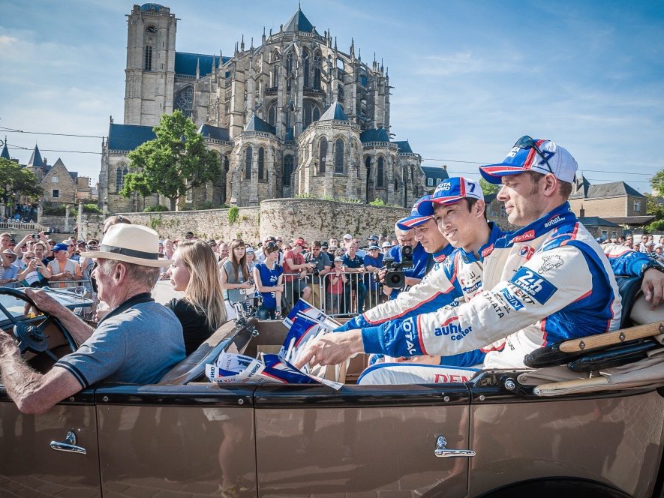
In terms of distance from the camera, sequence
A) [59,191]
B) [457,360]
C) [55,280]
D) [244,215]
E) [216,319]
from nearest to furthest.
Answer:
[457,360] < [216,319] < [55,280] < [244,215] < [59,191]

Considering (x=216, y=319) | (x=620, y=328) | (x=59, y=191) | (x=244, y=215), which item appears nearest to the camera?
(x=620, y=328)

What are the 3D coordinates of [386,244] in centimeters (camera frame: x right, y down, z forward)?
(174, -16, 1361)

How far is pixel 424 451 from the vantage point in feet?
5.45

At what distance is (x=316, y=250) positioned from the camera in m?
10.8

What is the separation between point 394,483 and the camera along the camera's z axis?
167 cm

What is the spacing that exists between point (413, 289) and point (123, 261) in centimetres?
184

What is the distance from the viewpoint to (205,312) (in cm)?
324

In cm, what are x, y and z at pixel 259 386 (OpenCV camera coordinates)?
(-29, 56, 176)

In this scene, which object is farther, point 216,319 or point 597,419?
point 216,319

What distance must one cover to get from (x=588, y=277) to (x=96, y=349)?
2154 mm

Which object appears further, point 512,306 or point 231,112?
point 231,112

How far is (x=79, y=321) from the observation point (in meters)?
2.69

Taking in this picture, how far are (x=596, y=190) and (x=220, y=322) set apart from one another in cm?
6883

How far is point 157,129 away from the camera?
4462cm

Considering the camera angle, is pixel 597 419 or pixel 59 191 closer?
pixel 597 419

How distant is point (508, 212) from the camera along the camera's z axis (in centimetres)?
237

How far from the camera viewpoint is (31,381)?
6.11ft

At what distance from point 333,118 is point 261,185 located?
33.5ft

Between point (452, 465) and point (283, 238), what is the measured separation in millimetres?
34171

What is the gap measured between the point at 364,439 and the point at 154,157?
152 feet

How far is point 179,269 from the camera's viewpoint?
136 inches

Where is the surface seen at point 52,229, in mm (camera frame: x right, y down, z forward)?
(-30680, -2197, 48729)
